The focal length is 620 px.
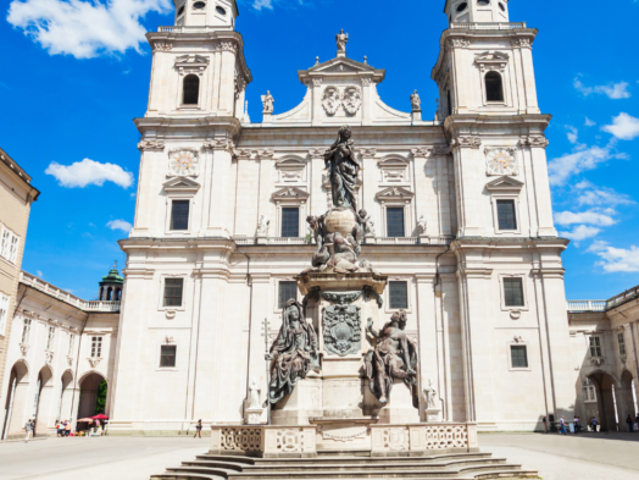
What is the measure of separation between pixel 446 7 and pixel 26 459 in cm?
4155

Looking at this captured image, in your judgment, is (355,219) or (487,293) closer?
(355,219)

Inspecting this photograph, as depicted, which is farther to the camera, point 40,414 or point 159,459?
point 40,414

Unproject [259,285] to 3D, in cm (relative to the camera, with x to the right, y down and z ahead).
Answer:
(-366, 274, 3854)

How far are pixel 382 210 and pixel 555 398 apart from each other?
50.6 feet

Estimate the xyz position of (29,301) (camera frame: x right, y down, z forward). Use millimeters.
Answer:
(-16181, 3383, 35584)

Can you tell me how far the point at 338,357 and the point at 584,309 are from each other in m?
33.9

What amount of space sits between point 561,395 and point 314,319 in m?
25.9

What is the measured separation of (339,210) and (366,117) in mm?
27856

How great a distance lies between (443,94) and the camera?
150 feet

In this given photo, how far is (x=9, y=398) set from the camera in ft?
116

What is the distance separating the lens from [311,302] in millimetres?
15061

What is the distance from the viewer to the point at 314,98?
4329cm

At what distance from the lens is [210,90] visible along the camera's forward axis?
42166 mm

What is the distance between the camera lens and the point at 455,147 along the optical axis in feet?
132

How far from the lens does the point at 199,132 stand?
41.0 metres

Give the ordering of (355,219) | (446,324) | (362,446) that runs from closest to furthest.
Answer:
1. (362,446)
2. (355,219)
3. (446,324)

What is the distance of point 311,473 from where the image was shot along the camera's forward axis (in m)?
11.5

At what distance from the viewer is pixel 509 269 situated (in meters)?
37.6

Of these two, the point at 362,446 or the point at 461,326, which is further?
the point at 461,326

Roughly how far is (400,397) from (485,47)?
34.8 meters

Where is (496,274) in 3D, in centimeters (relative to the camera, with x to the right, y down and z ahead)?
(1080, 204, 3756)

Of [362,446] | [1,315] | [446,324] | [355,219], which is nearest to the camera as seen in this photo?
[362,446]
